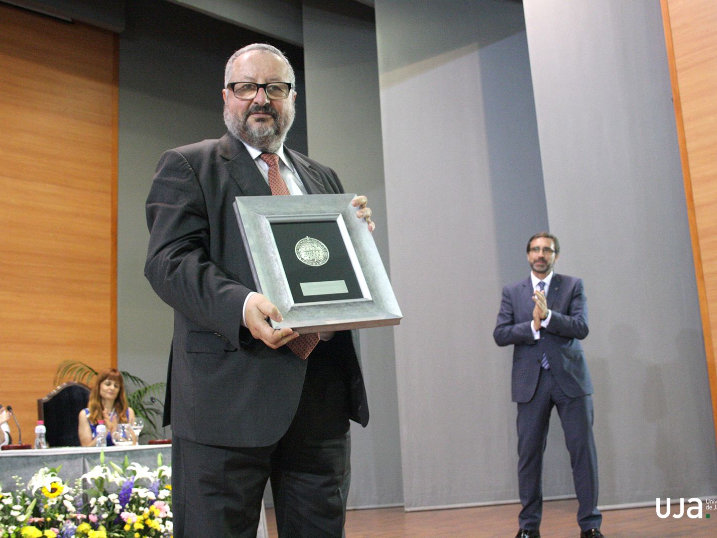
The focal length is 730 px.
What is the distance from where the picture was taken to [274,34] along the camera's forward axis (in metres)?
6.84

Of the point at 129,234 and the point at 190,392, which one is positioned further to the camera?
the point at 129,234

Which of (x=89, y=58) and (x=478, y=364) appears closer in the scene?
(x=478, y=364)

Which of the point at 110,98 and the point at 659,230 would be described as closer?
the point at 659,230

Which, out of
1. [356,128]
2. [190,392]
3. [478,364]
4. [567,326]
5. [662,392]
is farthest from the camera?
[356,128]

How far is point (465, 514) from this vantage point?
484 cm

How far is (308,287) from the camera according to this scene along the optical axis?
126 cm

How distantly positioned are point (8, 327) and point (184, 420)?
202 inches

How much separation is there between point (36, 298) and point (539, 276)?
13.6 ft

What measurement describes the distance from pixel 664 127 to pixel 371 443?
3.22 m

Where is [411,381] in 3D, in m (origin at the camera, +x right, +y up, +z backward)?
(0.39, -0.83, -5.41)

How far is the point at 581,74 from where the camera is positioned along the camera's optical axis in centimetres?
476

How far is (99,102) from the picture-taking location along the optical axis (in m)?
6.64

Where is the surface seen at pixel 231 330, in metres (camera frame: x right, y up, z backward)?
(-0.21, -0.10, -1.23)

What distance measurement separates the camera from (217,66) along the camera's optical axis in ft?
24.5

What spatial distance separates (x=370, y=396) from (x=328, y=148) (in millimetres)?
2145

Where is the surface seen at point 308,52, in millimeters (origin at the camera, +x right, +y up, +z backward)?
(-448, 1939, -6571)

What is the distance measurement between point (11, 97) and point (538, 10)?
4.28m

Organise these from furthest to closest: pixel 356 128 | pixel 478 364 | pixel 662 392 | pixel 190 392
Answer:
pixel 356 128
pixel 478 364
pixel 662 392
pixel 190 392

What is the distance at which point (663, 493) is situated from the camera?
435cm

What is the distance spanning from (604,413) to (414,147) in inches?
96.9

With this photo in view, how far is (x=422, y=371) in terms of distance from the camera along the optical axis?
5417 mm

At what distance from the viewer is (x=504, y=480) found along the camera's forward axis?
529cm
